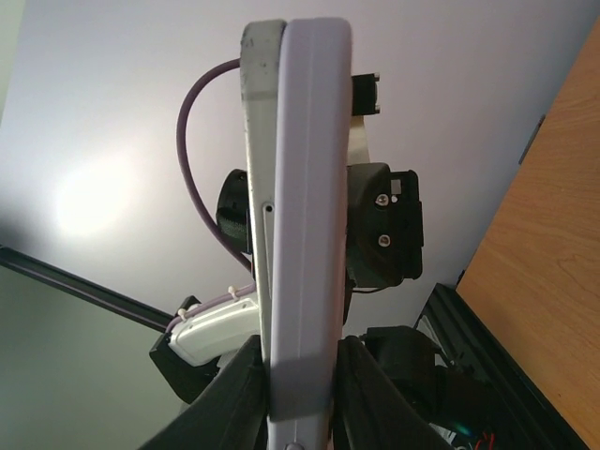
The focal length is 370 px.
Would you say pixel (566, 421) is behind pixel (255, 200), depth-wise, from the camera's view?
A: Yes B: No
-> A: Yes
Who's farther from the camera here, pixel (335, 157) or pixel (456, 72)?
A: pixel (456, 72) B: pixel (335, 157)
-> A: pixel (456, 72)
How much deeper does pixel (562, 417) sit in the image than pixel (335, 348)?
A: 11.0 centimetres B: 23.9 centimetres C: 5.1 centimetres
-> B: 23.9 centimetres
What depth would a depth sensor at the camera report for pixel (111, 248)?
A: 53.6 centimetres B: 76.7 centimetres C: 37.5 centimetres D: 109.6 centimetres
-> B: 76.7 centimetres
distance pixel (335, 348) and pixel (562, 417)
A: 35.8 centimetres B: 8.4 centimetres C: 17.4 centimetres
-> A: 35.8 centimetres
